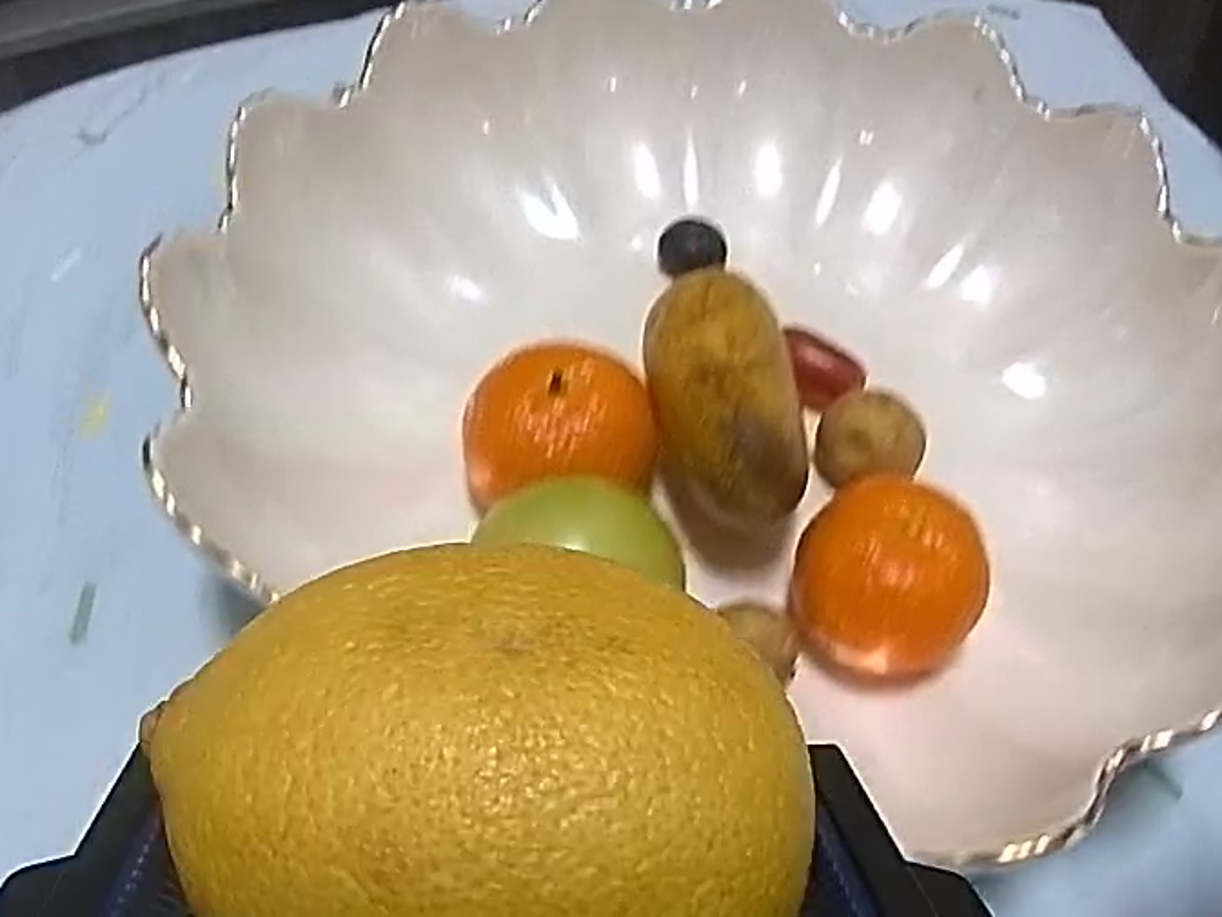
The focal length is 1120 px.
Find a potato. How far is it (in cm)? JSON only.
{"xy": [716, 362], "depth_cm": 24.6}
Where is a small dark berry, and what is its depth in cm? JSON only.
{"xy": [696, 238], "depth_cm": 32.2}
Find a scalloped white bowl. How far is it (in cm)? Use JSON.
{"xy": [988, 246], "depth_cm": 31.1}
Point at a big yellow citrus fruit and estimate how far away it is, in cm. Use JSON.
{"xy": [483, 803], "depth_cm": 8.0}
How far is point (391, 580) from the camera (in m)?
0.096
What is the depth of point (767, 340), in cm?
25.2
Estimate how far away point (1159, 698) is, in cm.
19.9
